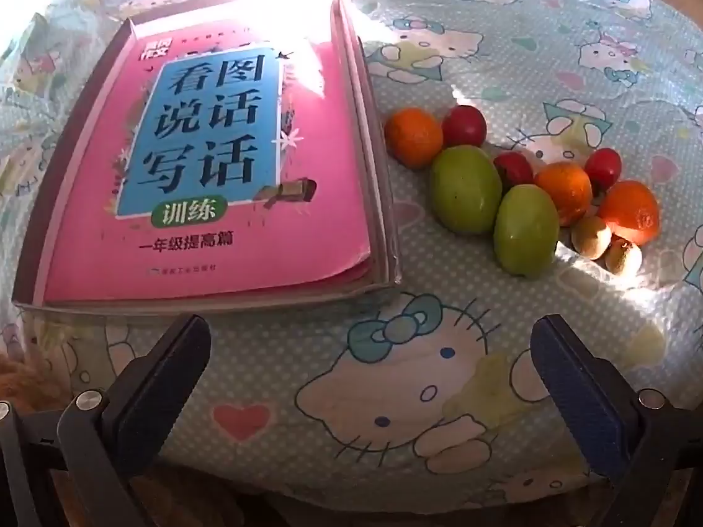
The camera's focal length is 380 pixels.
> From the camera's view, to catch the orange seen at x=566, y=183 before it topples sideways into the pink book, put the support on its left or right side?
left
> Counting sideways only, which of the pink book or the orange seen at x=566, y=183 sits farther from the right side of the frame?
the pink book
